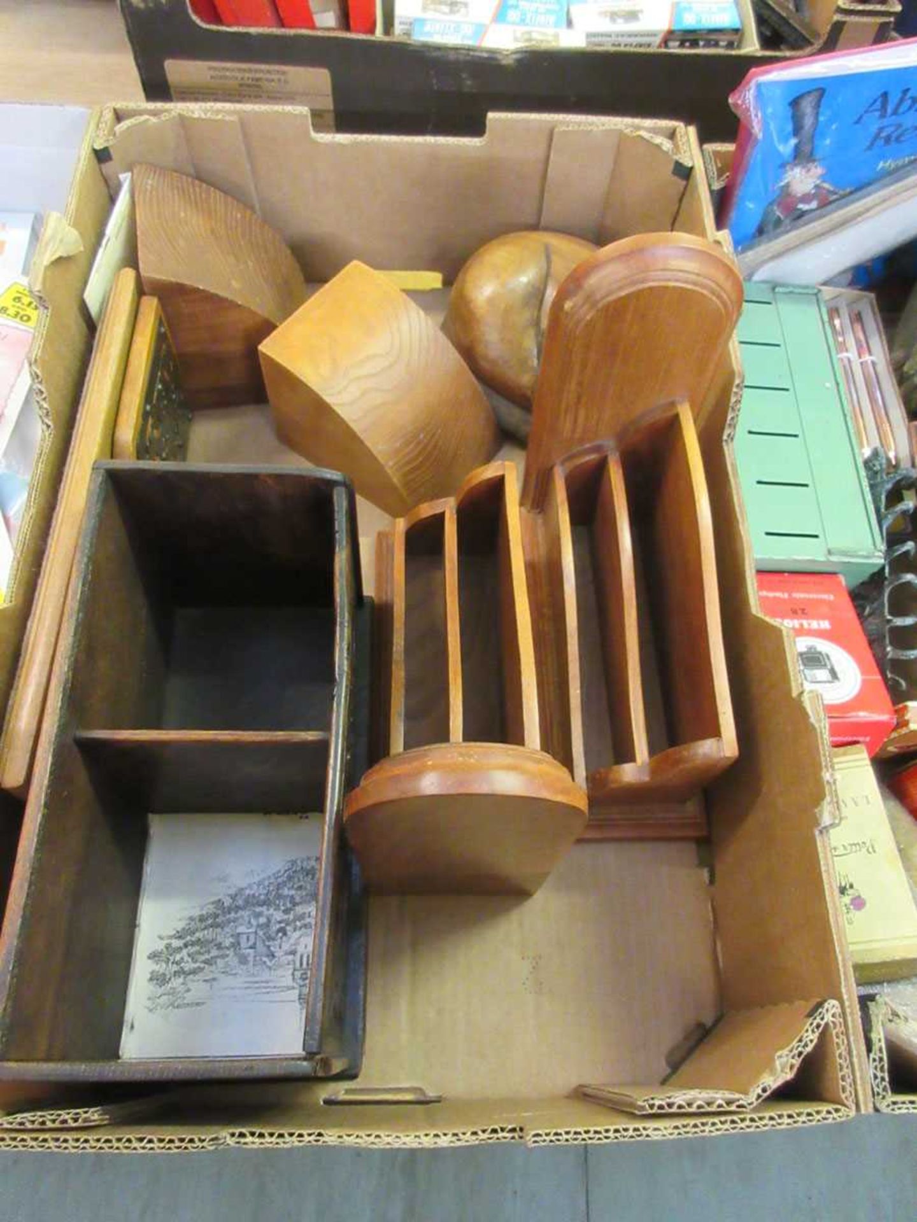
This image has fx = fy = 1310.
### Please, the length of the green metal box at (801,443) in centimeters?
17.6 cm

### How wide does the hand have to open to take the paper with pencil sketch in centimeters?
9.6 cm

